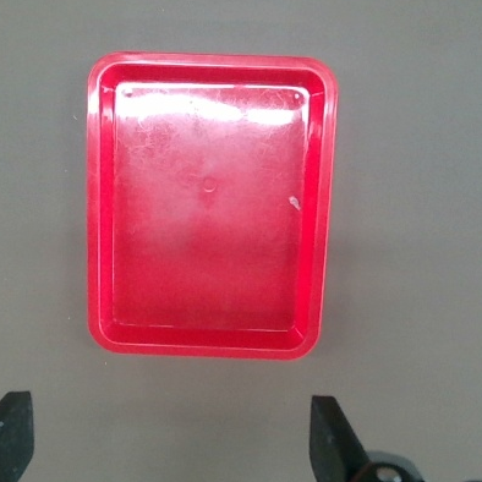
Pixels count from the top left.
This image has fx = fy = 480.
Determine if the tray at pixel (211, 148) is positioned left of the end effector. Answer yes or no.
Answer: no
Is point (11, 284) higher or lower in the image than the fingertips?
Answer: higher
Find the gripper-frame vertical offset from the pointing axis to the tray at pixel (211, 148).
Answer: up by 0.111m
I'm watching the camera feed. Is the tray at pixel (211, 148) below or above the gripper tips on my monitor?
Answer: above
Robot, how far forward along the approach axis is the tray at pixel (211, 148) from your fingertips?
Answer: about 0.388m
